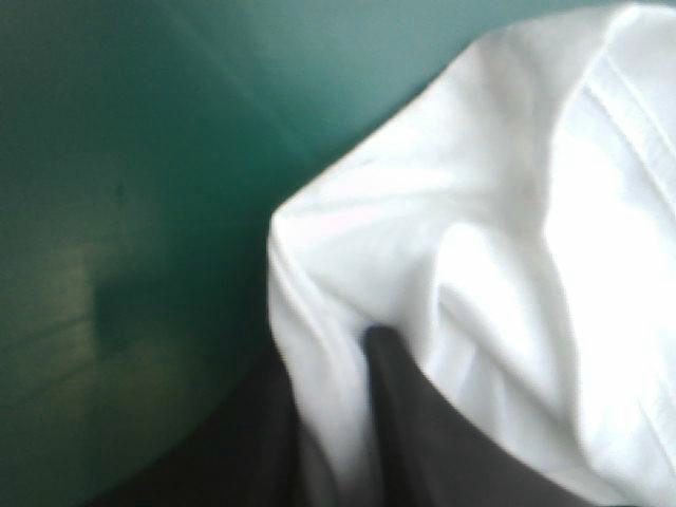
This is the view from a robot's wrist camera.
(1) What's the distance from my viewpoint to pixel column 528, row 149, in millimetres? Return JSON.
Solution: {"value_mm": 116}
(2) How far would I have to move to get from pixel column 528, row 149 to pixel column 492, row 305 in a straight line, in millimetres? Return JSON.
Solution: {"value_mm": 36}
(3) What is the distance between the camera and pixel column 673, row 130, in millimetres? Return JSON.
Solution: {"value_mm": 116}
(4) What's the camera depth reading for pixel column 662, row 195, in millimetres? Return JSON.
Solution: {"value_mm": 121}
(5) Give me the range from the camera to pixel column 52, row 464. I need it in millimetres. Return JSON.
Solution: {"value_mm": 118}
(6) the camera and pixel column 524, row 115 less than 50 mm apart? Return JSON.
Solution: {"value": false}
